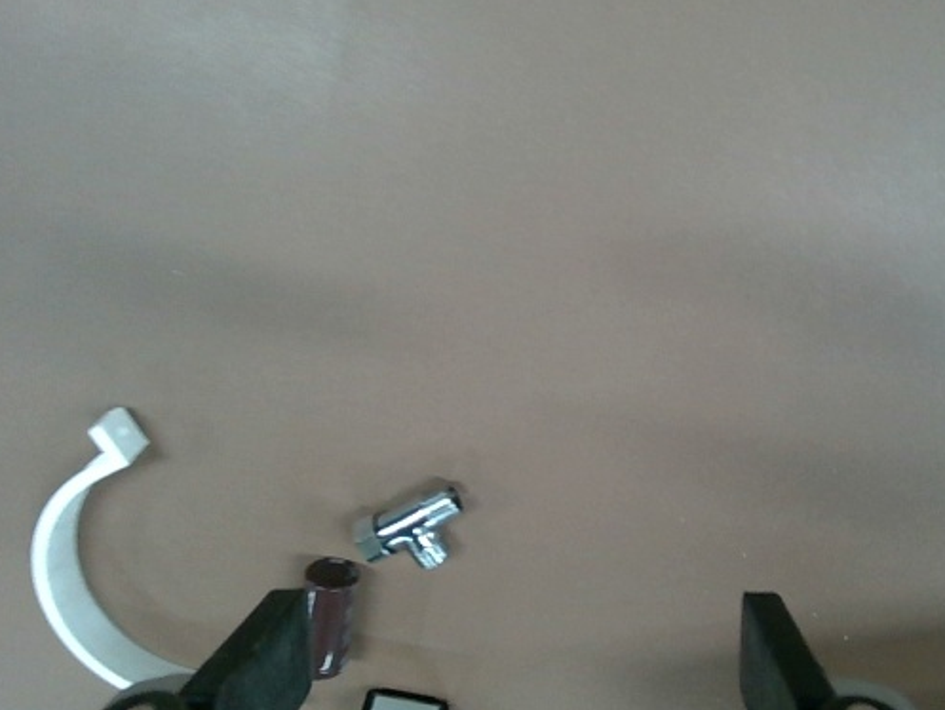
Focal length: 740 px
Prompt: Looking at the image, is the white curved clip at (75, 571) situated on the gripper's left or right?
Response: Left.

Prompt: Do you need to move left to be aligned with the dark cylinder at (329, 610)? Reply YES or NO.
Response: YES.

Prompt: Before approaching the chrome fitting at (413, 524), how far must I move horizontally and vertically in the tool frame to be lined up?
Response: 7.5 centimetres to the left and 4.9 centimetres down.

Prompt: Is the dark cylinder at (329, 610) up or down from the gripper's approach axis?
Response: Down.

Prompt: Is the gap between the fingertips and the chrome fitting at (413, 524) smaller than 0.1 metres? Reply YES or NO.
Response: NO.

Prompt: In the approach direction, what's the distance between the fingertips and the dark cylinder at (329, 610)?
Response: 23.0 centimetres.

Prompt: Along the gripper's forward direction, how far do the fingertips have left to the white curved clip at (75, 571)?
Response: 24.8 centimetres.

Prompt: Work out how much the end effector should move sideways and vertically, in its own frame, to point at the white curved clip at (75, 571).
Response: 27.5 centimetres to the left and 8.5 centimetres down.

